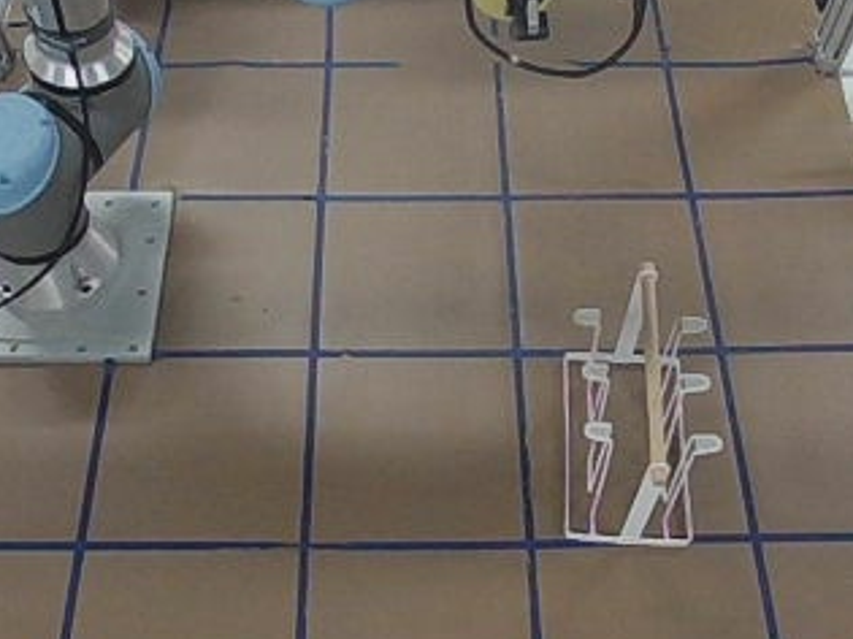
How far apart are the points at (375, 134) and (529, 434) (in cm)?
49.5
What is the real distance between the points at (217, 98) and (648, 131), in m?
0.594
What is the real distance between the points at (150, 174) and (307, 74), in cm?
27.0
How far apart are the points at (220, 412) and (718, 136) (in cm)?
76.2
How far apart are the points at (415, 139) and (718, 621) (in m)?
0.735
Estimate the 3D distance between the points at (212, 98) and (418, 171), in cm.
31.6
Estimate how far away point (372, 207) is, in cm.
129.6
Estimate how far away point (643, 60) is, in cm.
141.9
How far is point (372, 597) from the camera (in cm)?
103.7
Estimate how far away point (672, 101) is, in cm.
138.5
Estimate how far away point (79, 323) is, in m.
1.188
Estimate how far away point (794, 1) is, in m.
1.480
